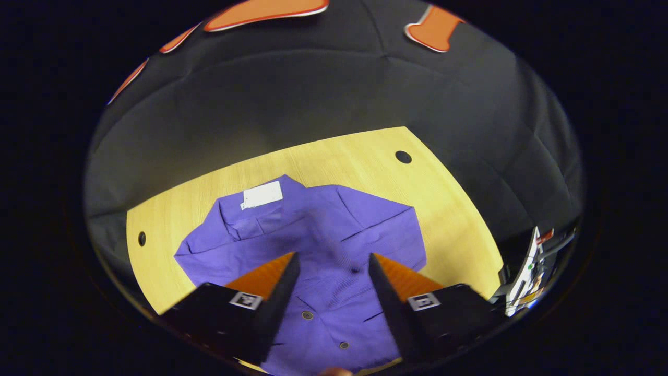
Operator: Give me the range from the camera to the point at (240, 233). Give it in inches. Format: JSON
Robot: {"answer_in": 12.2}
Operator: Give me the range from the camera to the point at (265, 231). Give it in inches. Format: JSON
Robot: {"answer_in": 12.6}
Operator: Give me the range from the camera to the point at (427, 243). Give it in inches. Format: JSON
Robot: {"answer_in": 12.9}
Operator: Give me the range from the camera to the point at (395, 272). Give it in inches. Format: JSON
Robot: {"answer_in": 4.2}
Operator: Give me the range from the camera to the point at (404, 190). Give it in inches. Format: JSON
Robot: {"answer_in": 16.2}
Operator: Give me the range from the camera to the point at (365, 68). Give it in inches. Format: JSON
Robot: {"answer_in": 9.4}
